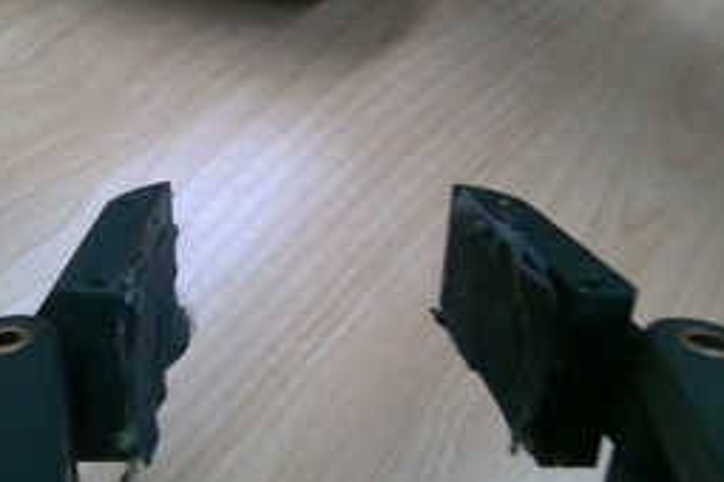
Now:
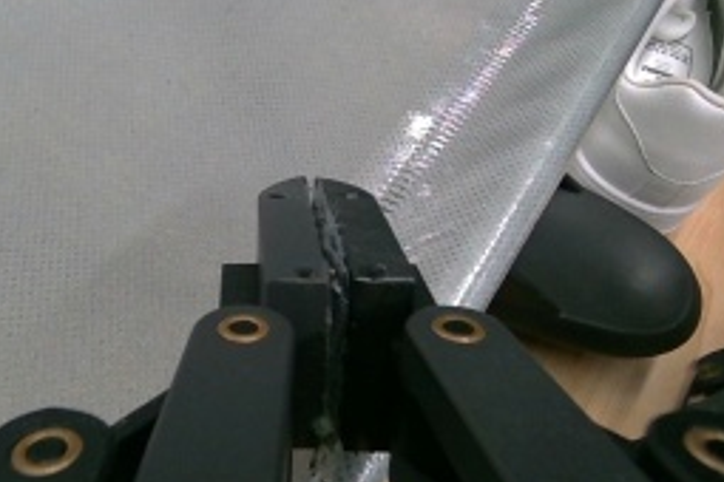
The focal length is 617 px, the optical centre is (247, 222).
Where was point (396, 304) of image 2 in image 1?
on the gripper
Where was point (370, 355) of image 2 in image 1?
on the gripper
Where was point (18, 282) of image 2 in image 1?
out of view
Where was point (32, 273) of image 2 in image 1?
out of view
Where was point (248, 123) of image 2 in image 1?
out of view
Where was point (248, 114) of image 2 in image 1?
out of view
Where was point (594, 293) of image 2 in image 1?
out of view
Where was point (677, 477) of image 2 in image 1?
on the gripper
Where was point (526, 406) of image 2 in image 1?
on the gripper
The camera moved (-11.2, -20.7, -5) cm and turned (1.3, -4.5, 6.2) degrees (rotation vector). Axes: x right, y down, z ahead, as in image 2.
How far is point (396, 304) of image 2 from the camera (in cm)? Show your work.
In image 1: it moves with the camera, so can't triangulate
Depth ~ 8.0 cm
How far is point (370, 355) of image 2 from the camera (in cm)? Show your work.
In image 1: it moves with the camera, so can't triangulate
Depth ~ 8.2 cm
